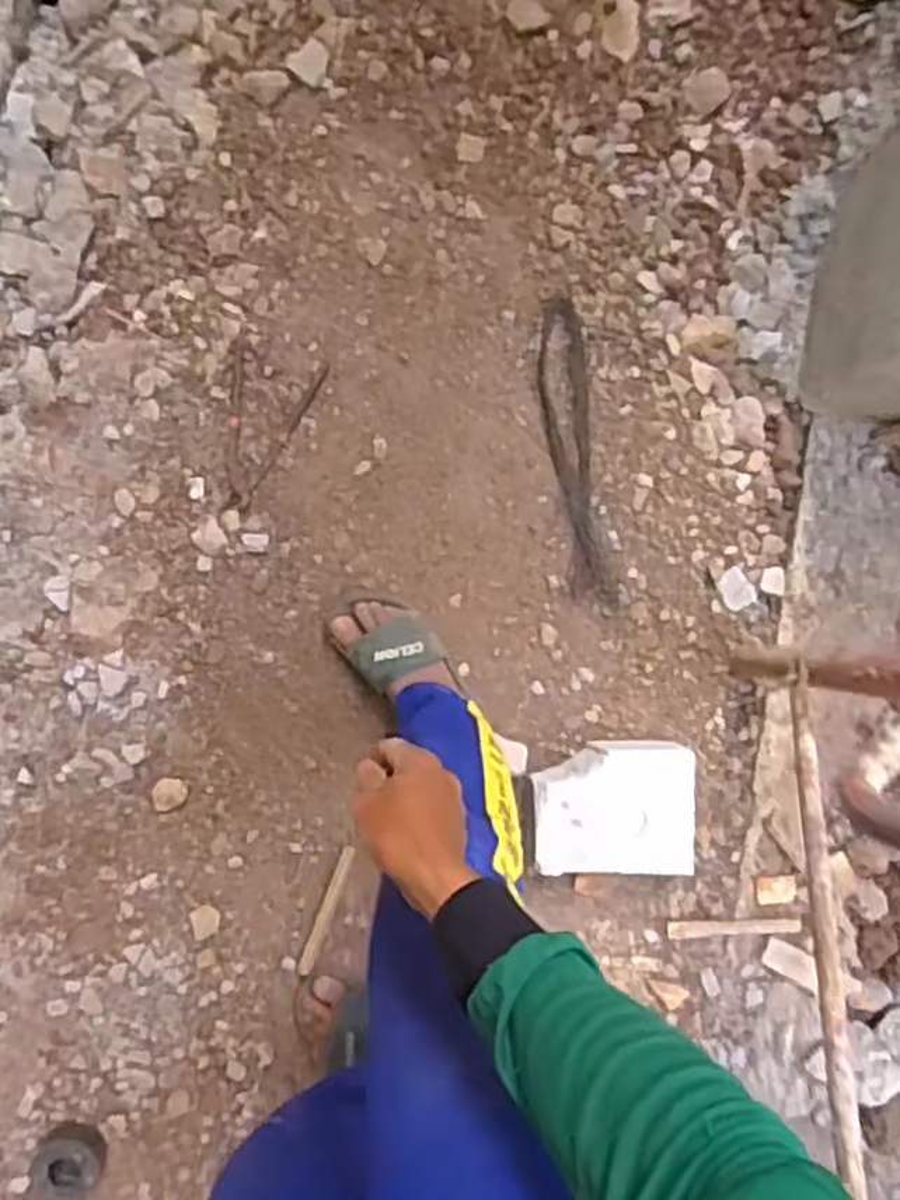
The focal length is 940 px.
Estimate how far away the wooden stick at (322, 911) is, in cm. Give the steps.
Edge pixels: (352, 845), (301, 978)
Real size ~ 18.5 cm
Size in the image = sqrt((352 - 301)**2 + (978 - 845)**2) = 142 px
Depth = focal length * real size / size in the image = 940 * 18.5 / 142 = 122.5 cm
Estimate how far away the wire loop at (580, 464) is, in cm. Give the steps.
Edge pixels: (559, 297), (599, 602)
Real size ~ 41.1 cm
Size in the image = sqrt((599 - 559)**2 + (602 - 297)**2) = 308 px
Depth = focal length * real size / size in the image = 940 * 41.1 / 308 = 125.4 cm
